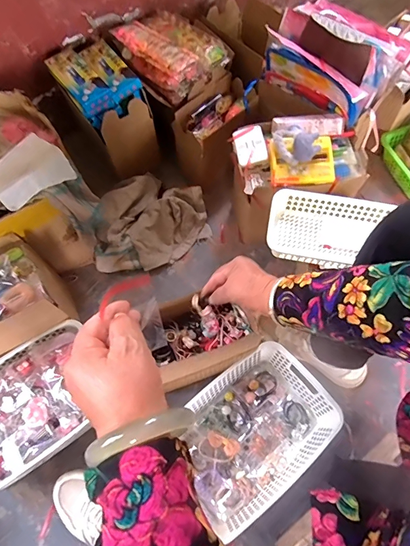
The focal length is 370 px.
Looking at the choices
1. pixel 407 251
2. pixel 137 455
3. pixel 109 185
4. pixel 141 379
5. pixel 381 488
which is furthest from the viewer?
pixel 109 185

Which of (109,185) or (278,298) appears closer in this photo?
(278,298)

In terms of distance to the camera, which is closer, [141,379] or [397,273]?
[141,379]

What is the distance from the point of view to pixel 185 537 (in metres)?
0.21

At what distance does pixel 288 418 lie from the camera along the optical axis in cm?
71.5

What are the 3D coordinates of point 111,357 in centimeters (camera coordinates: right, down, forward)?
(-6.4, 5.8, 25.6)

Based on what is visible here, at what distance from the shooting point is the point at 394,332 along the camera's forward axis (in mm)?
341

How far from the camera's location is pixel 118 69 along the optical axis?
0.83 metres

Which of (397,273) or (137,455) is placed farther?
(397,273)

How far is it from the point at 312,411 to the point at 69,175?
2.099 ft

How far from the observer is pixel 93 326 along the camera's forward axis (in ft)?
0.95

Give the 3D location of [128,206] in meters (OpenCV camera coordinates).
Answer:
(-0.175, -0.153, 0.859)

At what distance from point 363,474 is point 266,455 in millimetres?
365

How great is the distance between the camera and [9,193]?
61.9cm

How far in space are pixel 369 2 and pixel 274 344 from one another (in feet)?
4.85

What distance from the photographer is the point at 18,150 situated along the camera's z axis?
666mm

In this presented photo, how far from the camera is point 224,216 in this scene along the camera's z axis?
0.94 m

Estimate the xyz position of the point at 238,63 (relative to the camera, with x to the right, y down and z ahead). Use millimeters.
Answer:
(83, -528, 942)

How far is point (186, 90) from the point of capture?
2.811ft

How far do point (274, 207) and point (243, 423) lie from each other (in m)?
0.41

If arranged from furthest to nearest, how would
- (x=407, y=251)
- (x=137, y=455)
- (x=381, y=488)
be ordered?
(x=407, y=251)
(x=381, y=488)
(x=137, y=455)

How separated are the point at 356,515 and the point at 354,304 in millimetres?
206

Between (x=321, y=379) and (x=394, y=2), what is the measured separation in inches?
60.84
